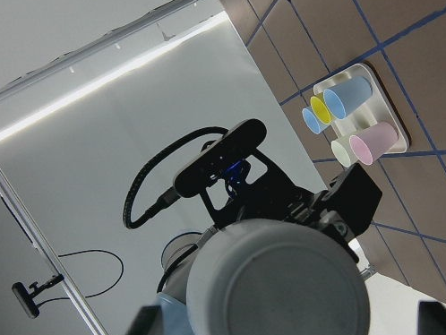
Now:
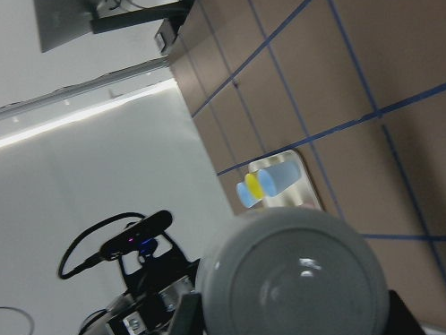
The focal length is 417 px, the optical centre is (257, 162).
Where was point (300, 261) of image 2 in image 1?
out of view
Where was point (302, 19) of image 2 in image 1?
out of view
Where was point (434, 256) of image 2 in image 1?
out of view
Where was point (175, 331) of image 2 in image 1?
on the gripper
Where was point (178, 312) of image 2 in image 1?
on the gripper
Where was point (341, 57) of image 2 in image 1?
out of view
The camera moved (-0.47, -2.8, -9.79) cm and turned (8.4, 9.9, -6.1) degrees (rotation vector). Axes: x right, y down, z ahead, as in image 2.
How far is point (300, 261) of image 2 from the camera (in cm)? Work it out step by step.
In image 1: out of view, so can't triangulate
Depth ≈ 14.0 cm
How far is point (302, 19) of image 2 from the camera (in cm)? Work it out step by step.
In image 1: out of view, so can't triangulate
Depth ≈ 72.5 cm
